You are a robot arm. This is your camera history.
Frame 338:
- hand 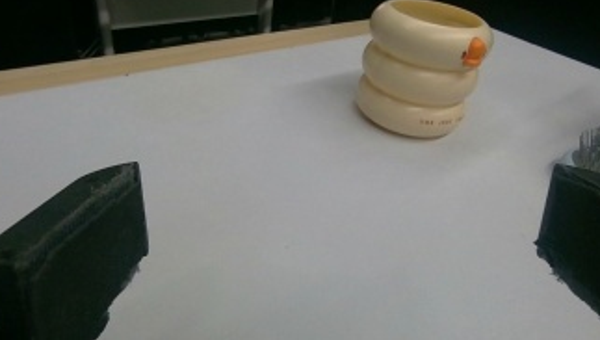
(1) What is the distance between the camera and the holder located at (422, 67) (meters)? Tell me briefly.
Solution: 0.311 m or so.
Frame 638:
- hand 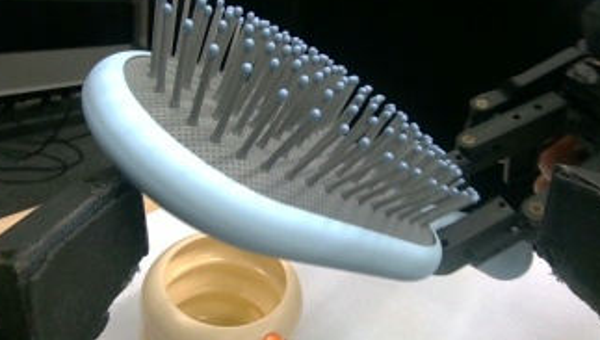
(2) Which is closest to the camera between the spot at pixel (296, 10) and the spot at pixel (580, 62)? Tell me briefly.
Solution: It looks like the spot at pixel (580, 62) is nearer.
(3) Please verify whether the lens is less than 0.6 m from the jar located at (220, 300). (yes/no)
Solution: Yes.
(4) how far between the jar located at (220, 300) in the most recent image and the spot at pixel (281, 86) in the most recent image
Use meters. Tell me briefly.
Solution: About 0.238 m.
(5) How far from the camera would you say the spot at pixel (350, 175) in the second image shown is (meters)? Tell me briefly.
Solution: Roughly 0.095 m from the viewpoint.
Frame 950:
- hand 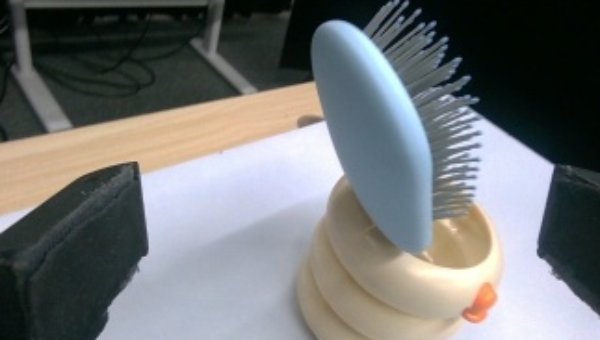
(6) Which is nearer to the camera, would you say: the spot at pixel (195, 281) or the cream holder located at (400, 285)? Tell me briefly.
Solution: It's the cream holder located at (400, 285).
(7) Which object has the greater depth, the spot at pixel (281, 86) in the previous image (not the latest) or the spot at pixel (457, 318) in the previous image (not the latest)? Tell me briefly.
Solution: The spot at pixel (457, 318) in the previous image (not the latest) is the farther one.
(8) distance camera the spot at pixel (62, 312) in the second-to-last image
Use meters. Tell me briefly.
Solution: It's roughly 0.062 m from the lens.
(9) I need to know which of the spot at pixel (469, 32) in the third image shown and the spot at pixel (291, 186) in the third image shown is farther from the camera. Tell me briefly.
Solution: The spot at pixel (469, 32) in the third image shown.
